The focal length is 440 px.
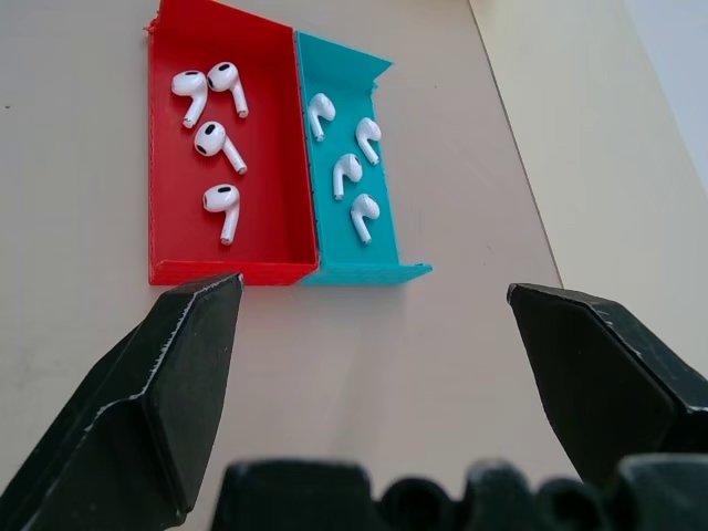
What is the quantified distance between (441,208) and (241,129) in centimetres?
15.6

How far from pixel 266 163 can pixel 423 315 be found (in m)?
0.14

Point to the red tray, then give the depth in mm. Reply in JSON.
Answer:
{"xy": [227, 165], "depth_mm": 243}

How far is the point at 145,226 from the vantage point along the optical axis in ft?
0.70

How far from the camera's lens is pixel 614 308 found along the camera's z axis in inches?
2.91

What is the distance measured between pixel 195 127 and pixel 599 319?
0.743 feet

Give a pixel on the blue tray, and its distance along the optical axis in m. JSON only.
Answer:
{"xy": [345, 246], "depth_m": 0.269}

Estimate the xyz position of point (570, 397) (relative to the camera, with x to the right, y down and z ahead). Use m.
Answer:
(0.040, 0.024, 0.079)

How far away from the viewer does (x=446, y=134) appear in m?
0.36

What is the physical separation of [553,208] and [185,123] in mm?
330

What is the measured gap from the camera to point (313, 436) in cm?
22.2

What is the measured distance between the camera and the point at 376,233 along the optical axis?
28.5 cm

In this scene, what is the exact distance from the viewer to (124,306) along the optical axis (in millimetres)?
197

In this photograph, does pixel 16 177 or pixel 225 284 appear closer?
pixel 225 284

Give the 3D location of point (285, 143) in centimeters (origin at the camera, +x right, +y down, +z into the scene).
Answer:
(-3.6, -7.1, 25.8)

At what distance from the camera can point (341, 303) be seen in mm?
257

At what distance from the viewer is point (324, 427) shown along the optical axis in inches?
8.92

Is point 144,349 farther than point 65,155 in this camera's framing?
No

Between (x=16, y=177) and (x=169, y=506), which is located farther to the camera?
(x=16, y=177)
